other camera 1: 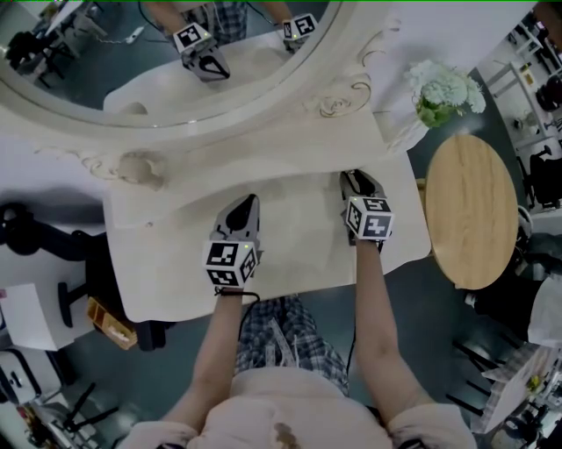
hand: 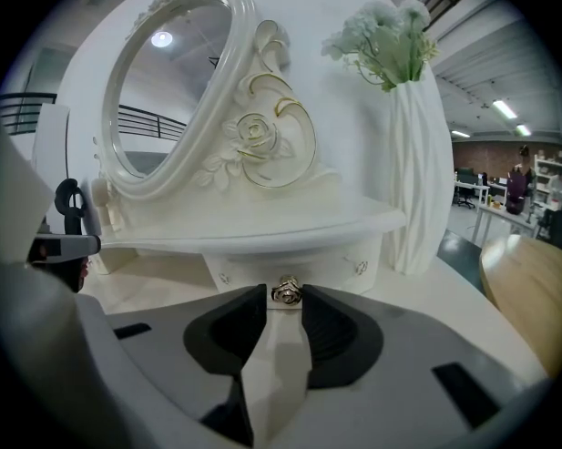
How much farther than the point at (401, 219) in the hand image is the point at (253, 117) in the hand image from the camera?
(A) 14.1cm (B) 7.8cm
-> (B)
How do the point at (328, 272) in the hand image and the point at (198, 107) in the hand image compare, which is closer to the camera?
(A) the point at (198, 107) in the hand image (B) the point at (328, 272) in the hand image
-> (B)
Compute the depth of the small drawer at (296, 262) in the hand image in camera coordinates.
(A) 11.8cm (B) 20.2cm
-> (A)
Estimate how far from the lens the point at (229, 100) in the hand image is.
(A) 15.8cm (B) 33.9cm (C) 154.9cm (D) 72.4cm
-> (A)
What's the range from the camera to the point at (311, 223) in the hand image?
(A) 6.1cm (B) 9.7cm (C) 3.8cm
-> (B)
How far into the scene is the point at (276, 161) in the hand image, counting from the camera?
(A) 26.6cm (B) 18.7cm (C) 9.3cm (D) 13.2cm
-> (B)
